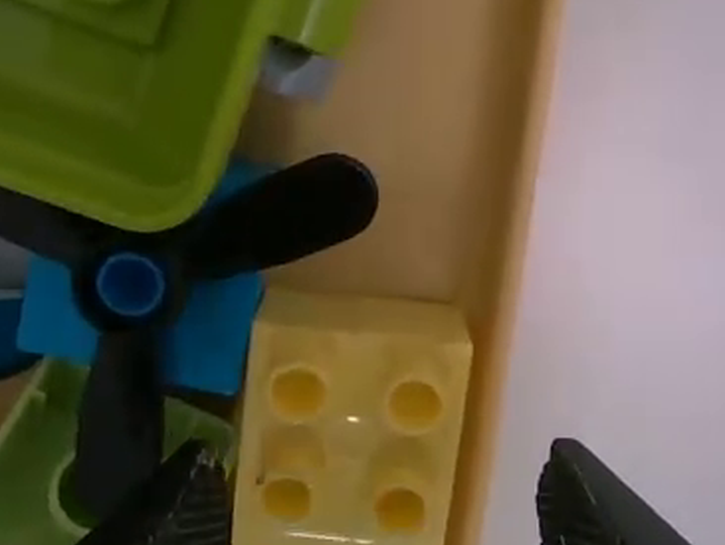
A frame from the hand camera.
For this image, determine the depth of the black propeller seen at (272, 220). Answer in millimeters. about 99 millimeters
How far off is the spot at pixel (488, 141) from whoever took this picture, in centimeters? about 12.3 centimeters
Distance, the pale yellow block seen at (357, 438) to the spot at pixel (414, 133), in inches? about 1.9 inches
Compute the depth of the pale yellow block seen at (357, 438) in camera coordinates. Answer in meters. about 0.117 meters
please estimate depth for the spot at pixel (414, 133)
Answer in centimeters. about 12.3 centimeters
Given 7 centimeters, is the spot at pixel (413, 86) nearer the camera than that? no
